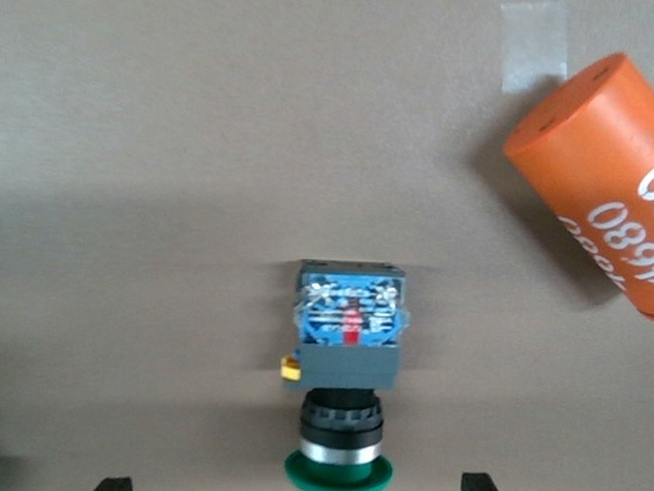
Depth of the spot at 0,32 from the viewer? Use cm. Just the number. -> 18.5
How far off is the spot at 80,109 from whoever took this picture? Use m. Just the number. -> 0.190
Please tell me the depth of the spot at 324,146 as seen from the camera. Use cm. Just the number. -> 19.7
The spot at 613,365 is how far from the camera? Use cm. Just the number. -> 21.4
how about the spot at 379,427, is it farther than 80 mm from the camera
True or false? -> true
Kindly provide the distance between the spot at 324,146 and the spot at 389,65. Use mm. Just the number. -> 36
